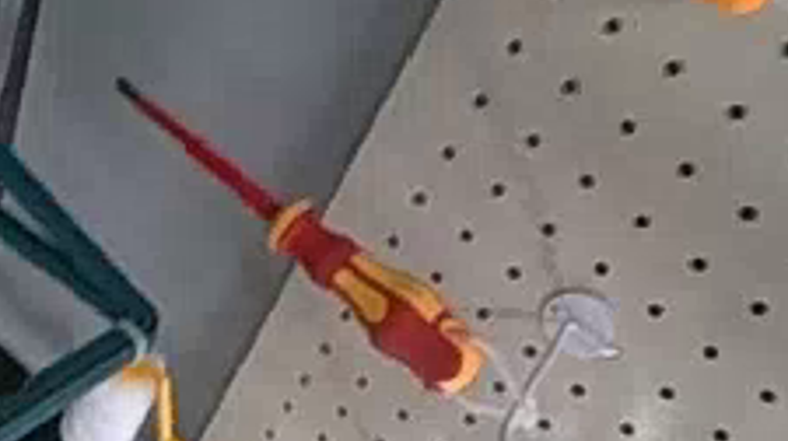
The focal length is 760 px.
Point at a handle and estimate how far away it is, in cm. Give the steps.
Pixel: (415, 334)
Opposite edges: (289, 207), (468, 380)
Size in the image = sqrt((468 - 289)^2 + (380 - 207)^2) = 249 px
True size ≈ 9.8 cm
Distance from the camera = focal length * true size / size in the image = 760 * 9.8 / 249 = 29.9 cm
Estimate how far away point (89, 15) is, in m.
0.483
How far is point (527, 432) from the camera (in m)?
0.388
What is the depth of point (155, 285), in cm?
54.5
